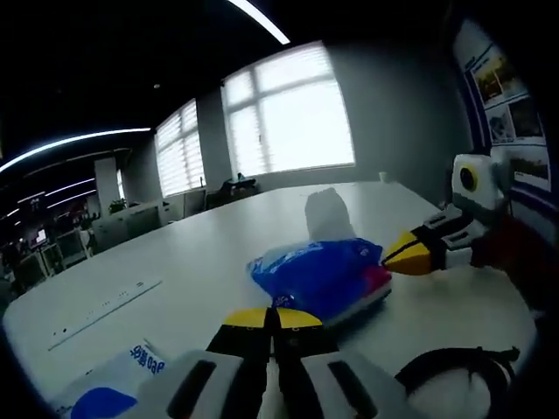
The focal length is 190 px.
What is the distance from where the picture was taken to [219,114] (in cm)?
271.1

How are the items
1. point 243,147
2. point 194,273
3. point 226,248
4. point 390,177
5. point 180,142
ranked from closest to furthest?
point 194,273 → point 226,248 → point 390,177 → point 243,147 → point 180,142

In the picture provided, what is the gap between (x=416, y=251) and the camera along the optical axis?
139mm

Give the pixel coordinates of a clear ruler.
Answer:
(105, 310)

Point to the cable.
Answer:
(444, 359)

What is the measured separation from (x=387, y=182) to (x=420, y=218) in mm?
1007

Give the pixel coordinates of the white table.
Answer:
(201, 254)

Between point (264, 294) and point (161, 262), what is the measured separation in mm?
298

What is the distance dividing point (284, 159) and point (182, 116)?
2.579 m

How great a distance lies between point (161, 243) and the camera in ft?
1.738

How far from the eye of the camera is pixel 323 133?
2123mm

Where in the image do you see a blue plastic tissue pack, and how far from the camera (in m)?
(319,273), 0.131 m

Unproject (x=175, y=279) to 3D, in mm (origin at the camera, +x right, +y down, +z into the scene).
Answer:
(-192, 126, 285)

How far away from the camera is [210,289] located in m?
0.247

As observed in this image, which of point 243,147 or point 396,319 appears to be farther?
point 243,147

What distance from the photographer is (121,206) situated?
2686 millimetres

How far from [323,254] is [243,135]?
2842 mm

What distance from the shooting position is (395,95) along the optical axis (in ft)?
4.995

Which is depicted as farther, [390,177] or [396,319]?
[390,177]

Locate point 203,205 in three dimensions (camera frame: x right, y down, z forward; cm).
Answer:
(-105.0, -6.9, 241.6)

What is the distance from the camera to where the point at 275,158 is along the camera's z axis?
8.218 feet
